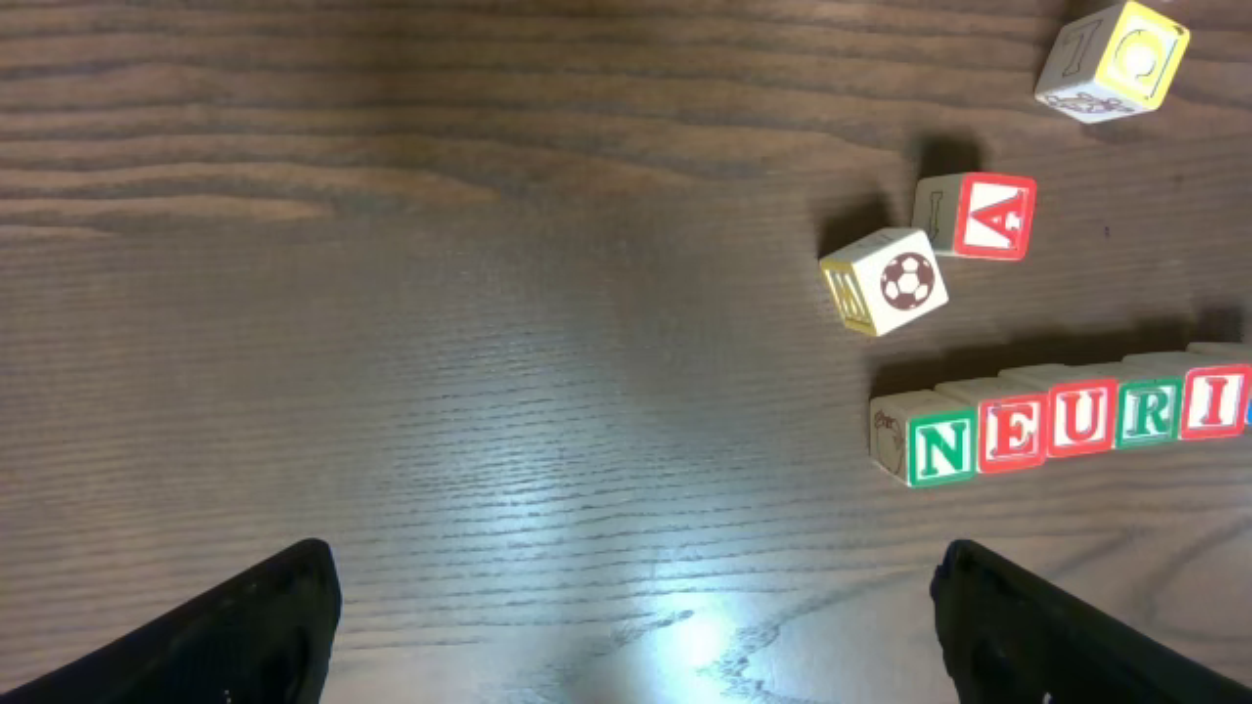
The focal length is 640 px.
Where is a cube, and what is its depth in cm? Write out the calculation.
Position in the image: (1116, 57)
Edges: (1059, 39), (1167, 88)
Apparent size = √((1167 − 1059)² + (88 − 39)²) = 119 px
Physical size ≈ 4.2 cm
Depth = focal length × physical size / apparent size = 640 × 4.2 / 119 = 22.6 cm
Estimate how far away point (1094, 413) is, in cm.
24.8
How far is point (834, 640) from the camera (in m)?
0.289
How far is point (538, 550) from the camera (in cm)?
26.4
